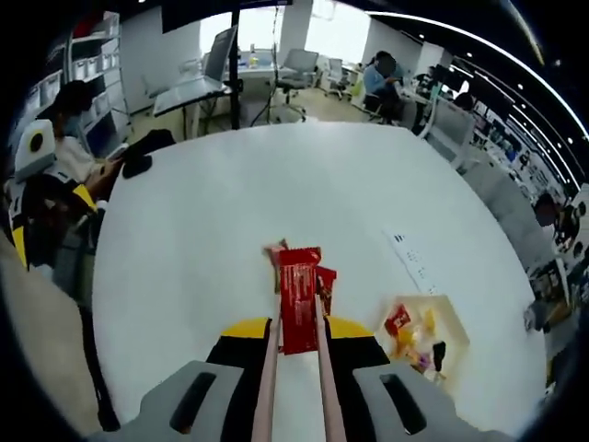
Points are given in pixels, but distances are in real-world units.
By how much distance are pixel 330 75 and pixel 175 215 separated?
14.126ft

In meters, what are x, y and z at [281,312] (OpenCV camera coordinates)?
(-0.012, 0.061, 0.131)

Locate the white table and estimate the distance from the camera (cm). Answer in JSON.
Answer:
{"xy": [211, 221], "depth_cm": 31.5}

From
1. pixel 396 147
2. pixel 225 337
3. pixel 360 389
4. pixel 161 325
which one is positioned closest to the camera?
pixel 360 389

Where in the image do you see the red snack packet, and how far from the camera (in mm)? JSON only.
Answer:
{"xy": [297, 296], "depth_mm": 140}

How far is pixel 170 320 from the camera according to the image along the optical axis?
0.678 ft

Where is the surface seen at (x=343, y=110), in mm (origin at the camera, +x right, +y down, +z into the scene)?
(801, -2034, 2887)

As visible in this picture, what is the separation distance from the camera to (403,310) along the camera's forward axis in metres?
0.239

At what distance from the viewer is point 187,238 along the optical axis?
28.8 centimetres

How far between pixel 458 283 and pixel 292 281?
379 mm

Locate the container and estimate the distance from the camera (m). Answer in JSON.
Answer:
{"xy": [448, 324], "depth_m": 0.226}

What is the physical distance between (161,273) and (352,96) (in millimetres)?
4127

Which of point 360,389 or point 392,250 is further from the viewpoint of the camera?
point 392,250

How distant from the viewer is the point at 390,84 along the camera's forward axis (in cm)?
159.3

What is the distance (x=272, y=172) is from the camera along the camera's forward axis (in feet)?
1.341

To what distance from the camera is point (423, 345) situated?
0.215m

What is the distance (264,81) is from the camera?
1.930 meters

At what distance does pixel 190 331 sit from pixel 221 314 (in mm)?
52

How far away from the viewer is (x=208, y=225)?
31.0 centimetres

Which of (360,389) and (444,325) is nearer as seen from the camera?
(360,389)
